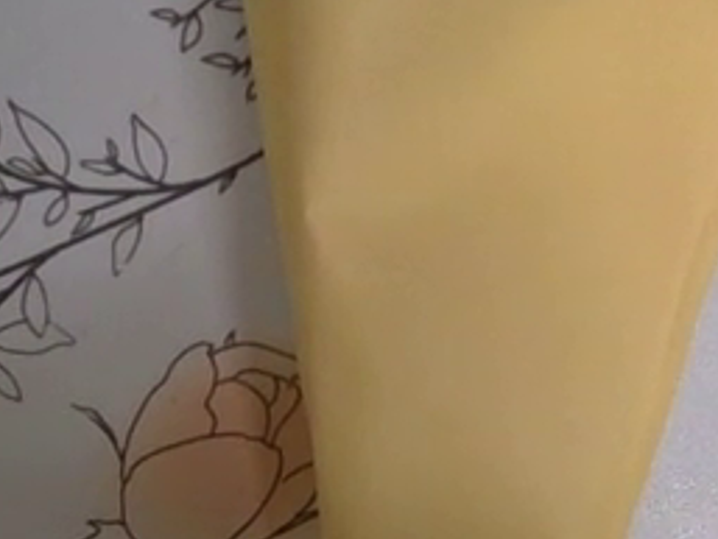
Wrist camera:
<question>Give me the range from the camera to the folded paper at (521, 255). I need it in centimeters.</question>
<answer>8.6 cm</answer>
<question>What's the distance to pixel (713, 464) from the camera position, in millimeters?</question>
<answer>92 mm</answer>
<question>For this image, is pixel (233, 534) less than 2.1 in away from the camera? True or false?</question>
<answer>false</answer>
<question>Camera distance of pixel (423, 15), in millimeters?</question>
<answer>83 mm</answer>
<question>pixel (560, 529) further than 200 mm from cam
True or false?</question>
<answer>false</answer>
